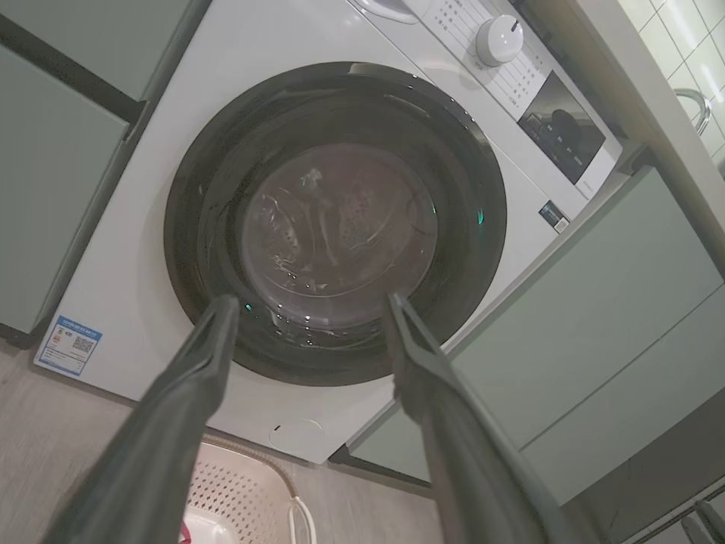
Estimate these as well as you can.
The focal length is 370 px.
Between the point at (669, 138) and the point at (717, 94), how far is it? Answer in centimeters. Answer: 107.4
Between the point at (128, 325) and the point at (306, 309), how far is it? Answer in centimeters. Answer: 28.5
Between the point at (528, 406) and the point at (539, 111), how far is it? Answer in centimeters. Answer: 64.3
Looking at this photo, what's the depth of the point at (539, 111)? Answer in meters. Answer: 0.526
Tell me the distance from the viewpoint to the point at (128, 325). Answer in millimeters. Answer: 550
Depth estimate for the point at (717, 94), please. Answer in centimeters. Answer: 129.9
